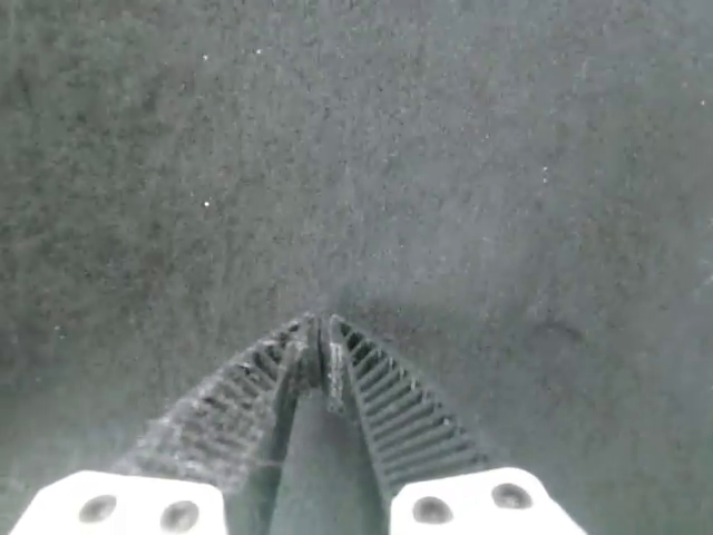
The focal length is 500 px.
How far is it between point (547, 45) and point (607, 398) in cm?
10.7

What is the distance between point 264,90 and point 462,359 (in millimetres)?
95

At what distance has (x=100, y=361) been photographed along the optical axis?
0.135m

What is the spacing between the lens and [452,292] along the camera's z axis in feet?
0.481

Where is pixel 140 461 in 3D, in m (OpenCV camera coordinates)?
(-0.033, 0.032, 0.081)

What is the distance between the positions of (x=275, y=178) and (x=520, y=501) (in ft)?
0.329

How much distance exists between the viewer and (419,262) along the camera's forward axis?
146mm

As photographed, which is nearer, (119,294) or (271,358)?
(271,358)

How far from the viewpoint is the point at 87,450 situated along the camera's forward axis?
0.438 ft

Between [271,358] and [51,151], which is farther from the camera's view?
[51,151]

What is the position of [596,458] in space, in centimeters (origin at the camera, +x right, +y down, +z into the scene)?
(7.2, 5.8, 14.9)

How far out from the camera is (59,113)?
5.43 inches

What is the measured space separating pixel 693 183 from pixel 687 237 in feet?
0.056

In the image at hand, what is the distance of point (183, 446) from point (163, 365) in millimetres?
57

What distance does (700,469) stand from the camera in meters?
0.152

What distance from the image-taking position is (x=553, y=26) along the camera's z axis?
154 millimetres

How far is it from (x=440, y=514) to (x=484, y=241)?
8.9cm

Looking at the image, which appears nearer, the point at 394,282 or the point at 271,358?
the point at 271,358

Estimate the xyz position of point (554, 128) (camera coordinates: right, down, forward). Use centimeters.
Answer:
(6.1, -3.9, 15.2)

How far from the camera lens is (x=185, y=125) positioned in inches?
5.55

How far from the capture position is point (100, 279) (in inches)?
5.37
